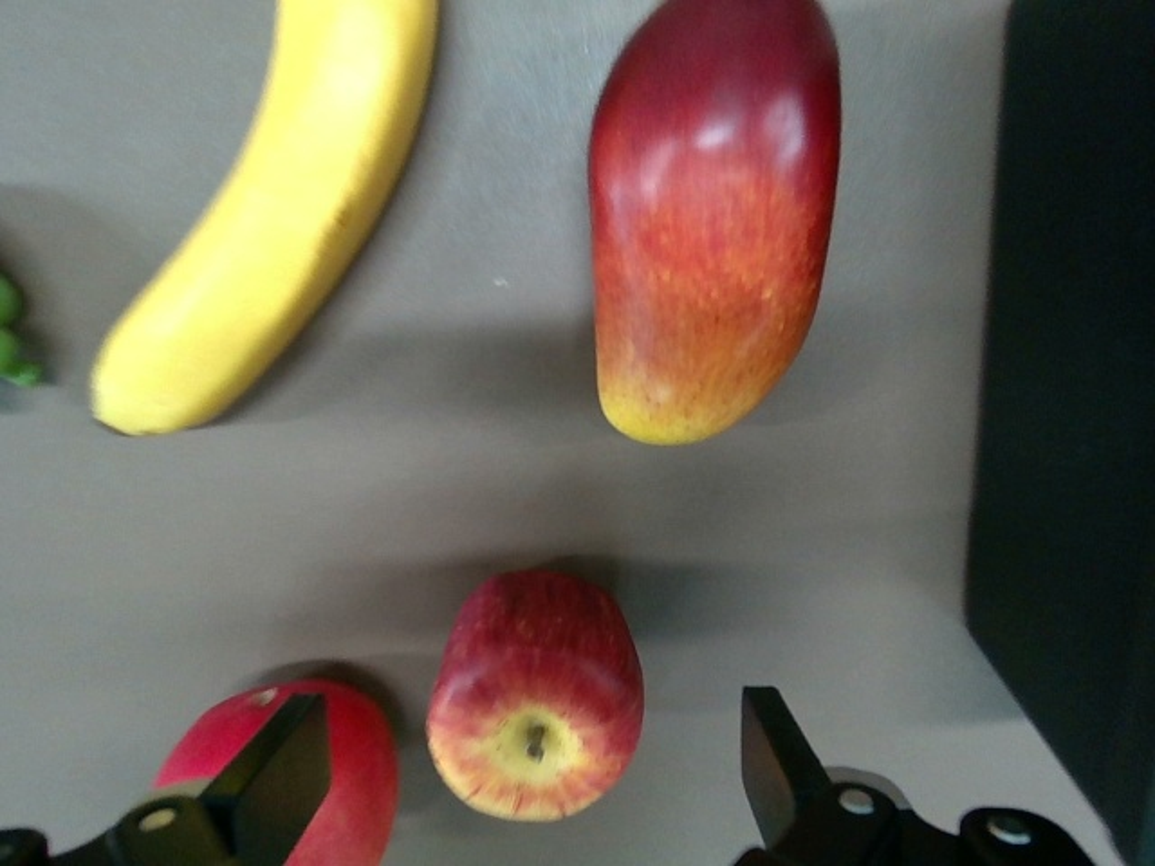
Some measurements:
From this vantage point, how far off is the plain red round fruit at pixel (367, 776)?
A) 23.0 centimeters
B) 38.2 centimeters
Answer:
A) 23.0 centimeters
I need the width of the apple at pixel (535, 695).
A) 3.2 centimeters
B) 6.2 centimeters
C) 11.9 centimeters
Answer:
B) 6.2 centimeters
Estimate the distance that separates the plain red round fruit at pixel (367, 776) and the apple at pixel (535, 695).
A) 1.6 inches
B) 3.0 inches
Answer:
B) 3.0 inches
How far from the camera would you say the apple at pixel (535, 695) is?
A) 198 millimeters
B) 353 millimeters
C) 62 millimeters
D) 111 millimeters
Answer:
A) 198 millimeters
